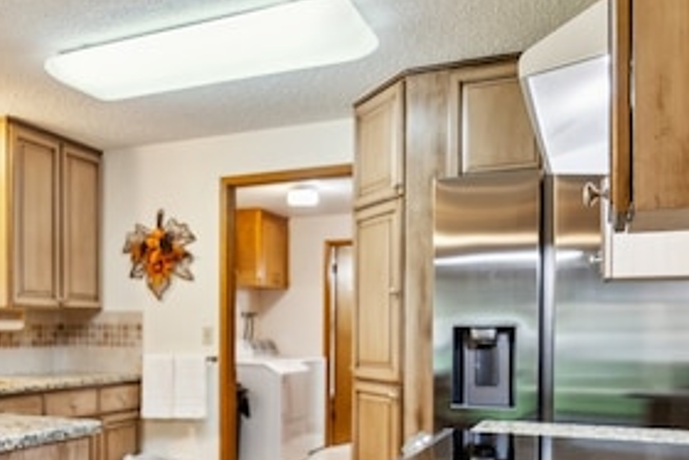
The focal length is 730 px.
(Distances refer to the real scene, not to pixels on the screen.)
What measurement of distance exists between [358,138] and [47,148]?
5.87 ft

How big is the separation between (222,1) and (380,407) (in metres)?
1.88

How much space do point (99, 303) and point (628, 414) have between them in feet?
10.1

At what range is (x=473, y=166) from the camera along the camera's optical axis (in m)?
3.26

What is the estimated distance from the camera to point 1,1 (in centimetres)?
246

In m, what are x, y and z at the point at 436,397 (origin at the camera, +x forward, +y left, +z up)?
(3.08, -0.37, -0.71)

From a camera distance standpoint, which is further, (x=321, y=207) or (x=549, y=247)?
(x=321, y=207)

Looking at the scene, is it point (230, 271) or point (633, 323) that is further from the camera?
point (230, 271)

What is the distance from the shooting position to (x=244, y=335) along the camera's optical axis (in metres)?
7.01

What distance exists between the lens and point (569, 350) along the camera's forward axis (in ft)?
9.49

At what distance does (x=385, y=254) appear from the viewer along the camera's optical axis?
11.3ft

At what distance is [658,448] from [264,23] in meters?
1.84

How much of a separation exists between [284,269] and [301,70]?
416 centimetres

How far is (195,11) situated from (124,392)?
242 cm

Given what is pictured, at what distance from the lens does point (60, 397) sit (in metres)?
3.59

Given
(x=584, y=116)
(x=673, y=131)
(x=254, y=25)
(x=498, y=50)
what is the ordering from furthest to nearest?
(x=498, y=50) → (x=254, y=25) → (x=584, y=116) → (x=673, y=131)

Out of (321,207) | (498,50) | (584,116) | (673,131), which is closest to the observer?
(673,131)

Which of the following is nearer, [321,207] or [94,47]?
[94,47]

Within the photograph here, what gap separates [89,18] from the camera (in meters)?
2.64

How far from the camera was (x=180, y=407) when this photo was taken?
411 cm

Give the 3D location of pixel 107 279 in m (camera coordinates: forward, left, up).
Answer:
(4.48, 1.53, -0.31)

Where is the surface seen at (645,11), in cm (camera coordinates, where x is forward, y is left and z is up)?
(96, -34, 25)

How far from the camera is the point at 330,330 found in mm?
7251
